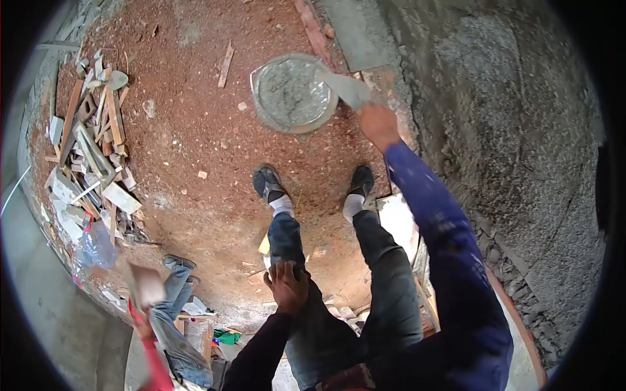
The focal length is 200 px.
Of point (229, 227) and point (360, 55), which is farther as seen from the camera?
point (229, 227)

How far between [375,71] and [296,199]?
0.686 metres

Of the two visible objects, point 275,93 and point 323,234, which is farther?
point 323,234

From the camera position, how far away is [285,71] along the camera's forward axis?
1.681 feet

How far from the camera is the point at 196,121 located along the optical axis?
27.28 inches

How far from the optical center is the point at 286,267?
521 mm

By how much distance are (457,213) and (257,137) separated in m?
0.720

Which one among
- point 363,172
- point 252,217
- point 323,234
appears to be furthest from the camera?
point 323,234

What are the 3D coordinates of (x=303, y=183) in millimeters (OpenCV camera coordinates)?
(-11, -38, 916)

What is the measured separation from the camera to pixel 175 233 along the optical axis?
3.285 feet

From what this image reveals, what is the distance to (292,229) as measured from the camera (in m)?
0.733

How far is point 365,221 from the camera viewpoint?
2.414 ft

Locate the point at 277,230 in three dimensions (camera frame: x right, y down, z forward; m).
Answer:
(-0.105, 0.145, 0.728)

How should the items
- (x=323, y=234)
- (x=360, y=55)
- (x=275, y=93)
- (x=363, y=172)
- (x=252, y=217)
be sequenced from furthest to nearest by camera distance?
(x=323, y=234) > (x=252, y=217) > (x=363, y=172) > (x=360, y=55) > (x=275, y=93)

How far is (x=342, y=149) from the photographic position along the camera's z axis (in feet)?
2.752

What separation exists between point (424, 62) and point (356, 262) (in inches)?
46.44

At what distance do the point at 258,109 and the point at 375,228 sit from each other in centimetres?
55.5

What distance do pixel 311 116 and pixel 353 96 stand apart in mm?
152

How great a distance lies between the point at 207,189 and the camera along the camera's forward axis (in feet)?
2.831

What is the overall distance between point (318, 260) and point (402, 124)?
2.992ft

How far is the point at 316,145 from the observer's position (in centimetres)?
81.6

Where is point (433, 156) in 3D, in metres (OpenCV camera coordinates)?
(0.534, -0.147, 0.707)

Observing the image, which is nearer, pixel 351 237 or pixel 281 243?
pixel 281 243
